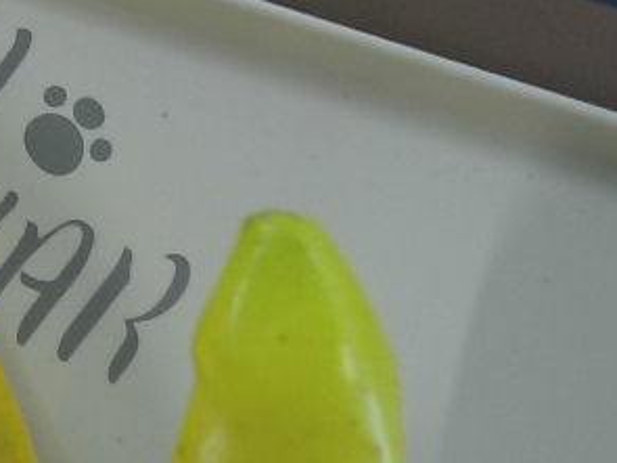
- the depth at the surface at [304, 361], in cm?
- Roughly 14.5 cm.
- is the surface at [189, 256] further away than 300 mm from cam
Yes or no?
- no
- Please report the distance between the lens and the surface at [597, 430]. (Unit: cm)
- I'd say 20.4 cm.
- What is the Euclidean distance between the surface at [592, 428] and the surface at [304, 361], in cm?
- approx 8.4 cm
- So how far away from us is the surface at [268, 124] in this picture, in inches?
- Roughly 8.2 in from the viewpoint.
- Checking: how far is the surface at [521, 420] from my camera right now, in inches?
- Roughly 8.0 in.
